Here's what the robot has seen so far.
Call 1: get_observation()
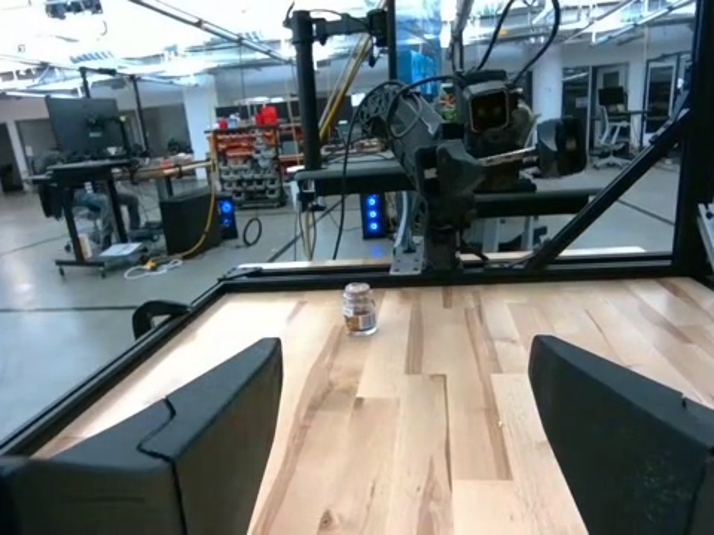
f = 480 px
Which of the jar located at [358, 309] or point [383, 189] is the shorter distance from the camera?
jar located at [358, 309]

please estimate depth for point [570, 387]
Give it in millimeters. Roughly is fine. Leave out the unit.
88

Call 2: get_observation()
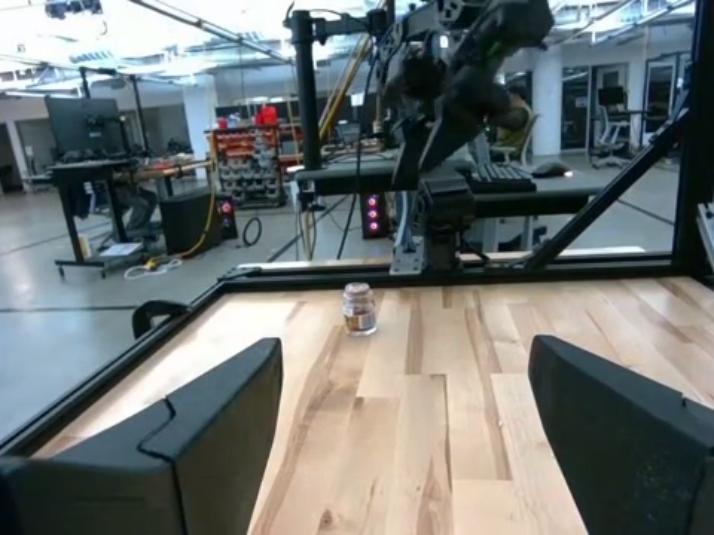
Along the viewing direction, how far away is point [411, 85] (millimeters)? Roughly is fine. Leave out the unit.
546

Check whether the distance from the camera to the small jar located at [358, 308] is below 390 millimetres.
No

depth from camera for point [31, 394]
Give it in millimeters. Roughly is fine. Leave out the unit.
2477

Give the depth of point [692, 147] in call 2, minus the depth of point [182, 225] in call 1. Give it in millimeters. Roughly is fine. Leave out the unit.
-3995

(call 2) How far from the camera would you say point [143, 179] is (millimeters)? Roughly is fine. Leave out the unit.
4623

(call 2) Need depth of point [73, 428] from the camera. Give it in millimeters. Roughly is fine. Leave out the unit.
458

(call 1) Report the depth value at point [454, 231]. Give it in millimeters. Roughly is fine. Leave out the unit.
749

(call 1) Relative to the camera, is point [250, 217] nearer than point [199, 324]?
No

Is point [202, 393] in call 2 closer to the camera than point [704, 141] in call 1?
Yes

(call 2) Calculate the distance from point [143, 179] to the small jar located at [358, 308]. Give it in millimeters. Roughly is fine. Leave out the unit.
4596

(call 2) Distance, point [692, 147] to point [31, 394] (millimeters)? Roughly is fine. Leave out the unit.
2929

